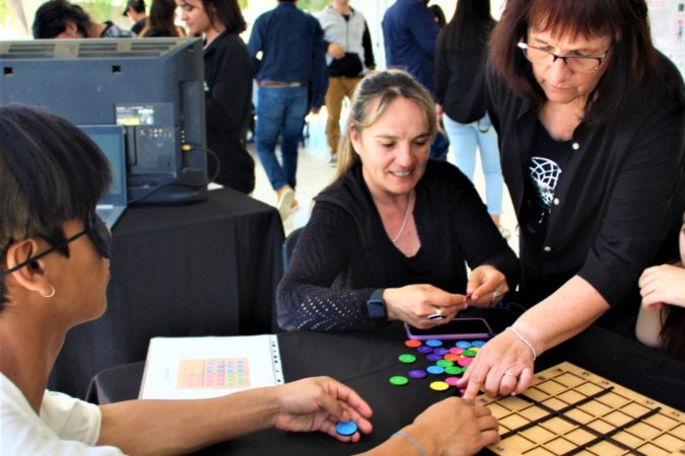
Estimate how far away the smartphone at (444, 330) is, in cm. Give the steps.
Edge pixels: (405, 329), (490, 327)
Real size parallel to the image plane ~ 16.5 cm
Size in the image = sqrt((490 - 405)**2 + (329 - 327)**2) = 85 px
Focal length ~ 720 px
Depth = focal length * real size / size in the image = 720 * 16.5 / 85 = 139.8 cm
